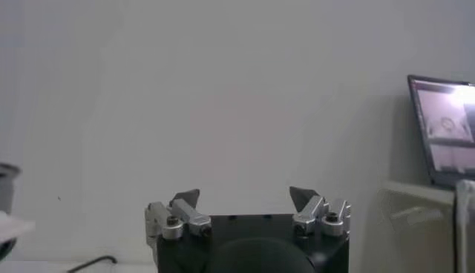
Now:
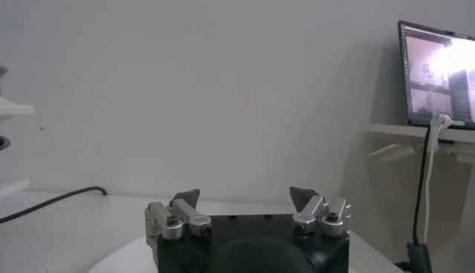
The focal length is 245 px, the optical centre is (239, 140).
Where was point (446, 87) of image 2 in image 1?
[470, 140]
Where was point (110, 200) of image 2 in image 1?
[119, 268]
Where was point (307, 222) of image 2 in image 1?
on the gripper
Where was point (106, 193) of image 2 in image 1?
[116, 262]
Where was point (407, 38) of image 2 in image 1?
[419, 92]
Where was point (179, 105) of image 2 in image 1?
[190, 170]
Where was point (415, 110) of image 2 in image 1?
[437, 168]
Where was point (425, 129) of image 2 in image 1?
[451, 194]
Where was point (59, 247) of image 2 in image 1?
out of view
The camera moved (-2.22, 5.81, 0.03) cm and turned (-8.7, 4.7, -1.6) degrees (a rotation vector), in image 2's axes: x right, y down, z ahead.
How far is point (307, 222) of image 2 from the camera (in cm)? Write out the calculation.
Same point in image 1: it moves with the camera, so can't triangulate
Depth ~ 15.1 cm
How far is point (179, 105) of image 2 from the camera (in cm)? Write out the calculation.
Same point in image 1: (190, 170)
Lens distortion: small
Without the rotation = (190, 170) rotated by (8.7, -4.7, 1.6) degrees = (169, 131)
Disparity in y = 131 - 105 = 26 px
Pixels from centre = 131 - 140 = -9 px
Depth = (focal length * move down - pixels from centre * move ahead) / disparity = (245 * 5.81 - (-9) * 0.03) / 26 = (1423.45 - (-0.27)) / 26 = 1423.72 / 26 = 54.8 cm
